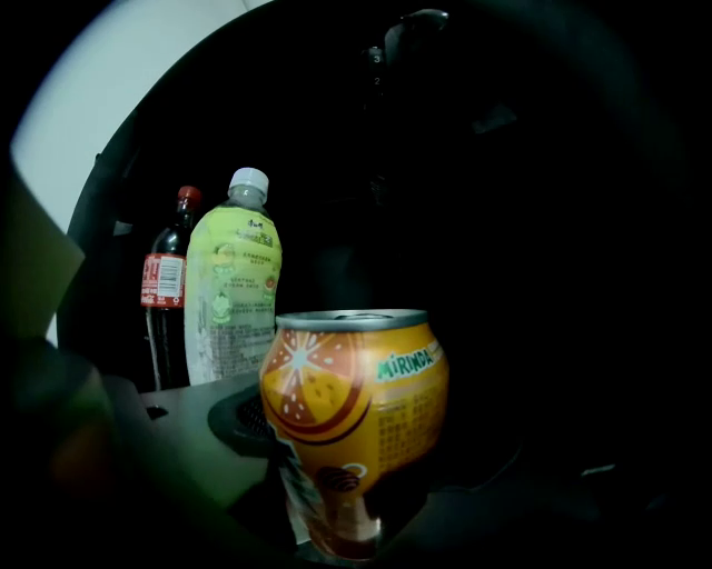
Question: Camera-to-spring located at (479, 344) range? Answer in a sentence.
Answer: This photo doesn't show any spring.

Question: Where in the image do you see a green bottle, and how far from the camera (in inches)?
Answer: (230, 295), 3.1 inches

